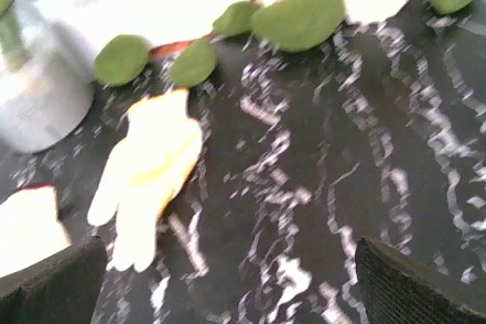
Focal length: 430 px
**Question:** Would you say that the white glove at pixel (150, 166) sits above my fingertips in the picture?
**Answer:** Yes.

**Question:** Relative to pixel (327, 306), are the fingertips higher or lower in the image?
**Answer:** In the image, the fingertips appear higher than pixel (327, 306).

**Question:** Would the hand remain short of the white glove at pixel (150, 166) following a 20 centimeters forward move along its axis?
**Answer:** yes

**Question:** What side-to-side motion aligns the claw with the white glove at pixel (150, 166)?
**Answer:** It's 9.5 centimeters left.

